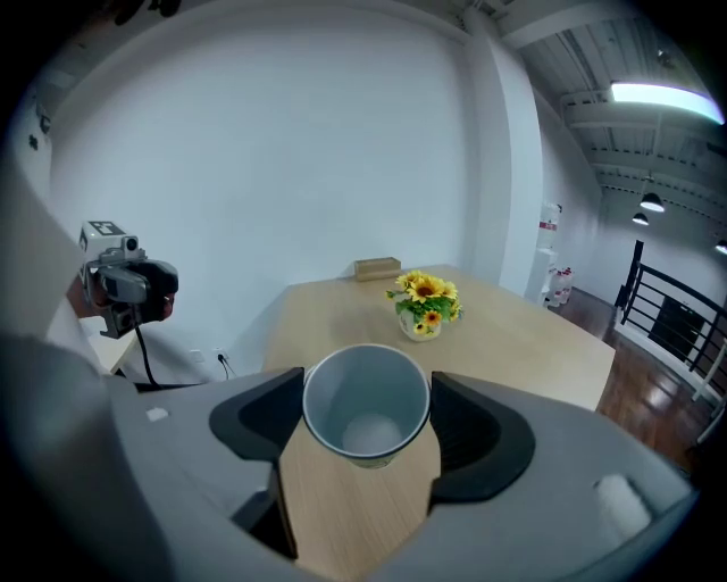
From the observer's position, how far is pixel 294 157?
667 millimetres

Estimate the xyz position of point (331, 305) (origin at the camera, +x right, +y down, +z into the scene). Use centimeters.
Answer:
(-13.3, 6.3, 65.9)

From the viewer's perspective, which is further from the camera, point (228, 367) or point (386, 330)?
point (228, 367)

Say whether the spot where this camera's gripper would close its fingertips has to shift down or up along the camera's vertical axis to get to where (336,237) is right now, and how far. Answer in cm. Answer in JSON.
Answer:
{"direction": "up", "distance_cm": 32.7}

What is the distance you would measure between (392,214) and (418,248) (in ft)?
0.897

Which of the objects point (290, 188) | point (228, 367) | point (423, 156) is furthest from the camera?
point (228, 367)

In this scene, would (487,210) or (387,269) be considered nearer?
(387,269)

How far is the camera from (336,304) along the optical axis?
667 millimetres

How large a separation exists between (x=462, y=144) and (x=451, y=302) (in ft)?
3.725

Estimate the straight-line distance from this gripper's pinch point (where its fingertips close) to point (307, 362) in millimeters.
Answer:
338

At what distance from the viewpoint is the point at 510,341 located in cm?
39.4

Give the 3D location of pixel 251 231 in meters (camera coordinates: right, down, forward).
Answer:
(-0.565, -0.288, 0.740)

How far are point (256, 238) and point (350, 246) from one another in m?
0.492

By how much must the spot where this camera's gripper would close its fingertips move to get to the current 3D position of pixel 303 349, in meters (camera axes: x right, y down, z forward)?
(-0.158, 0.110, 0.326)

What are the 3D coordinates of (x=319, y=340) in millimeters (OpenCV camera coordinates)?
(-129, 146, 467)

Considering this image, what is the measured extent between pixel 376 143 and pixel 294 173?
0.445 meters

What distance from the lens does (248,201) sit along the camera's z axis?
0.683m

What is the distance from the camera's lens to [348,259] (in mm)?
936

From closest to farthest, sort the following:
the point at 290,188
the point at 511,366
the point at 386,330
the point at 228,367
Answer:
the point at 511,366 < the point at 386,330 < the point at 290,188 < the point at 228,367

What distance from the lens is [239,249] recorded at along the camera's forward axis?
751mm

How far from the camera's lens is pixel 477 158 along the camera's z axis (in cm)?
88.4

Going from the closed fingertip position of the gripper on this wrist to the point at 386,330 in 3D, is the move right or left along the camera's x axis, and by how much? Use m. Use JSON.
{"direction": "right", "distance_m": 0.071}

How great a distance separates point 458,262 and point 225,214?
1466 mm

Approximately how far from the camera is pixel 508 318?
490mm

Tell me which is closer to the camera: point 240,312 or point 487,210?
point 240,312

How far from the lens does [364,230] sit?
2.947 ft

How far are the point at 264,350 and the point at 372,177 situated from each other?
4.009 feet
